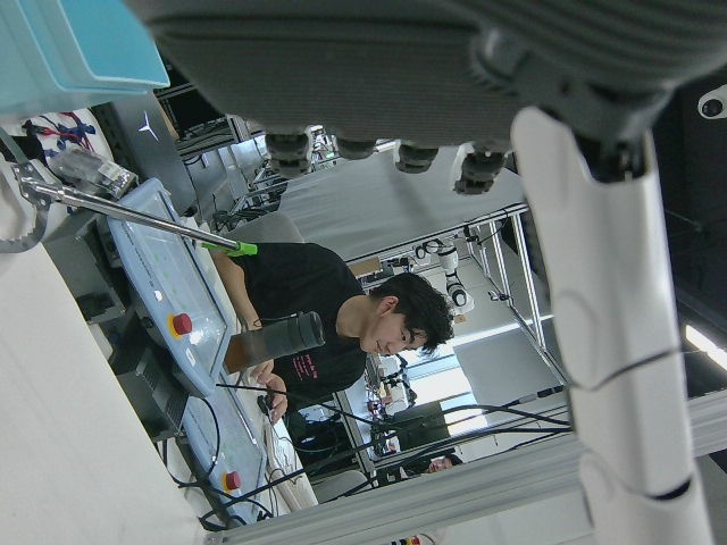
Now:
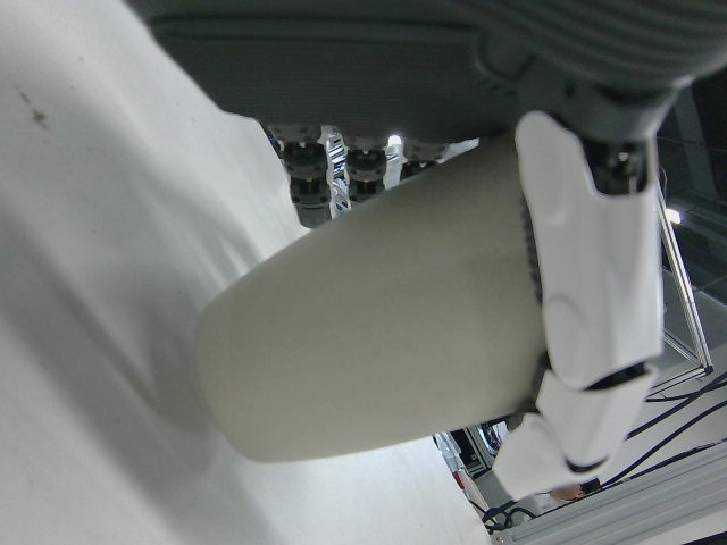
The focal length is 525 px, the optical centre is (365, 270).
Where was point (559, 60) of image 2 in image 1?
on the gripper
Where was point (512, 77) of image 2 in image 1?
on the gripper
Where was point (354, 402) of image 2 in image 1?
out of view
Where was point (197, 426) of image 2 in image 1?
out of view
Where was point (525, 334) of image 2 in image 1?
out of view
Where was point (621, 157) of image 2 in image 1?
on the gripper
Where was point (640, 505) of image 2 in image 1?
[334, 523]
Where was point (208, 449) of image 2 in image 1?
out of view
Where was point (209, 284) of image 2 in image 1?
out of view
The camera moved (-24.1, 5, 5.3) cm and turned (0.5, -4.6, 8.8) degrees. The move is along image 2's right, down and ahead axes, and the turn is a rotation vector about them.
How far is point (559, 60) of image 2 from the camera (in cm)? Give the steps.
Same point in image 1: it moves with the camera, so can't triangulate
Estimated depth ≈ 6.3 cm
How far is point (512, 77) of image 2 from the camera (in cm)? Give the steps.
Same point in image 1: it moves with the camera, so can't triangulate
Estimated depth ≈ 7.6 cm
